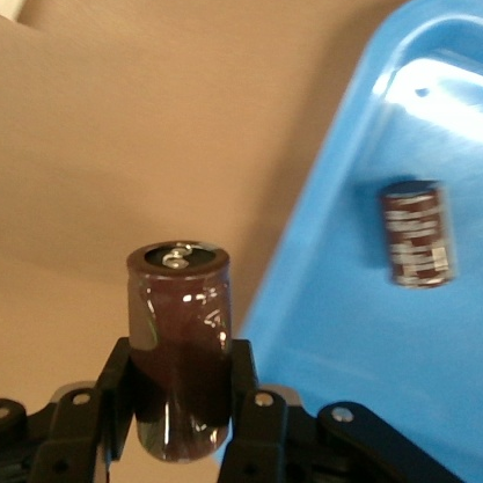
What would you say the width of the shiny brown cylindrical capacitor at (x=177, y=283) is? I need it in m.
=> Roughly 0.028 metres.
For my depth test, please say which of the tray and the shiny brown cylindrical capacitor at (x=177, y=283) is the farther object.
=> The tray.
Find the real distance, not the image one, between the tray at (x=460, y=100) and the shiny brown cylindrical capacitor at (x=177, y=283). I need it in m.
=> Roughly 0.173 metres.
